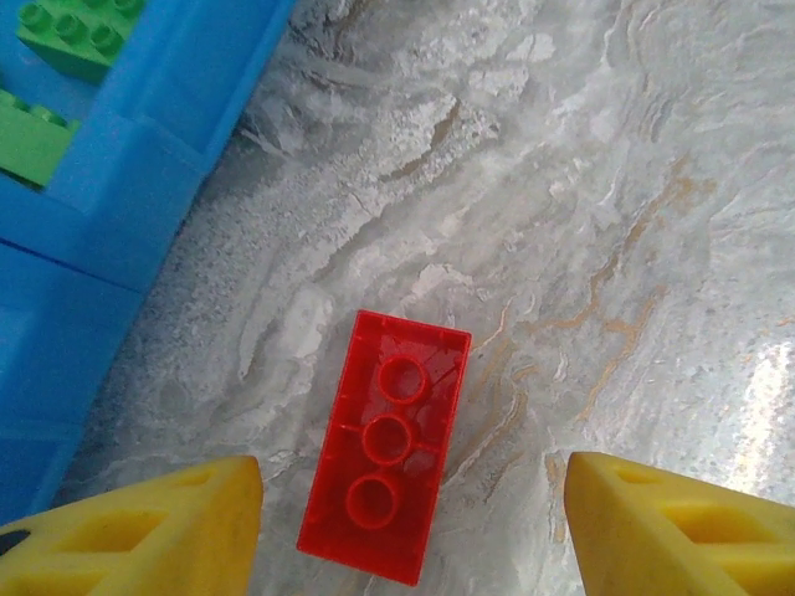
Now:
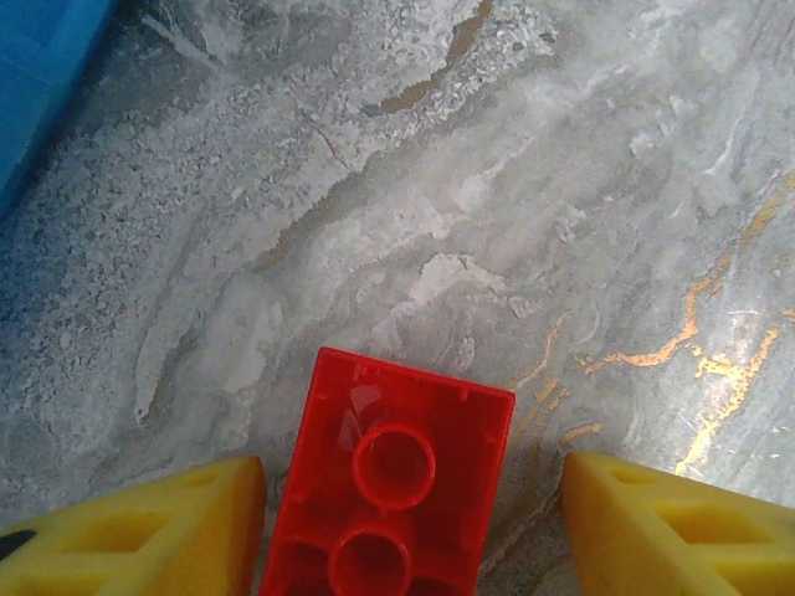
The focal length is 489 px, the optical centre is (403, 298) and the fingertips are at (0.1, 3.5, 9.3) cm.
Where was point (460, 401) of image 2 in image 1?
[440, 340]
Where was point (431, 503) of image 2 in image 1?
[428, 414]
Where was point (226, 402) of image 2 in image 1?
[297, 364]
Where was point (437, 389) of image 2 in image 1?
[427, 335]
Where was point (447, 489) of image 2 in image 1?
[436, 402]
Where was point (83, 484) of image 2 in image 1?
[206, 421]
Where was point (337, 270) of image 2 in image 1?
[366, 277]
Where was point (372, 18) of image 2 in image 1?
[383, 123]
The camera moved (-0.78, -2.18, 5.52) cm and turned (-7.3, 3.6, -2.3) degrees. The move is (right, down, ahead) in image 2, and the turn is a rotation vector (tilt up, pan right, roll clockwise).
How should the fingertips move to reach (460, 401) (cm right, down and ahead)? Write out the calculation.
Same point in image 1: (440, 340)
Lens distortion: small
With the camera's turn undone = (440, 340) rotated by (7.3, -3.6, 2.3) degrees = (409, 278)
Shift in y = 278 - 401 = -123 px
Pixels from centre = 278 - 298 = -20 px
Depth = (focal length · move down - pixels from centre · move ahead) / shift = (489 · (-2.18) - (-20) · 5.52) / (-123) = (-1066.02 - (-110.4)) / (-123) = -955.62 / (-123) = 7.8 cm
Right of the camera = (x - centre x) · depth / focal length = (460 - 403) · 7.8 / 489 = 0.9 cm
Down from the camera = (y - centre y) · depth / focal length = (401 - 298) · 7.8 / 489 = 1.6 cm
Offset = (right, down, depth) - fingertips = (0.9, 1.6, 7.8) - (0.1, 3.5, 9.3) = (0.8, -1.9, -1.5) cm
Would closing now pinch that exact spot? no
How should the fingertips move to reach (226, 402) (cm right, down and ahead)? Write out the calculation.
Same point in image 1: (297, 364)
Lens distortion: small
With the camera's turn undone = (297, 364) rotated by (7.3, -3.6, 2.3) degrees = (264, 297)
Shift in y = 297 - 402 = -105 px
Pixels from centre = 297 - 298 = -1 px
Depth = (focal length · move down - pixels from centre · move ahead) / shift = (489 · (-2.18) - (-1) · 5.52) / (-105) = (-1066.02 - (-5.52)) / (-105) = -1060.5 / (-105) = 10.1 cm
Right of the camera = (x - centre x) · depth / focal length = (226 - 403) · 10.1 / 489 = -3.7 cm
Down from the camera = (y - centre y) · depth / focal length = (402 - 298) · 10.1 / 489 = 2.1 cm
Offset = (right, down, depth) - fingertips = (-3.7, 2.1, 10.1) - (0.1, 3.5, 9.3) = (-3.8, -1.4, 0.8) cm
Would closing now pinch that exact spot? maybe
